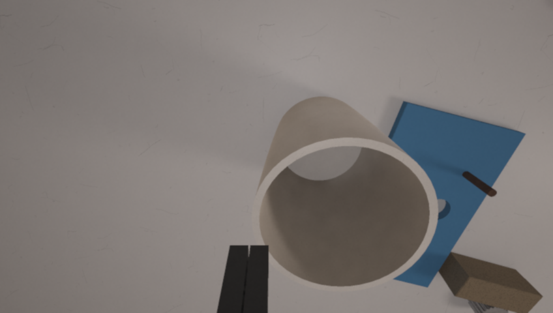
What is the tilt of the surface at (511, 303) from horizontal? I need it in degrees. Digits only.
0

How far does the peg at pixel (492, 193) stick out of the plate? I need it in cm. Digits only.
3.8

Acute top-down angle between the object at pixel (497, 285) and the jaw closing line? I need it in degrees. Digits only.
14

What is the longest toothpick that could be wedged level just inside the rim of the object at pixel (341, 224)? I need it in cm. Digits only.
8.8

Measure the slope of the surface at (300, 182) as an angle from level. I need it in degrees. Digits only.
88

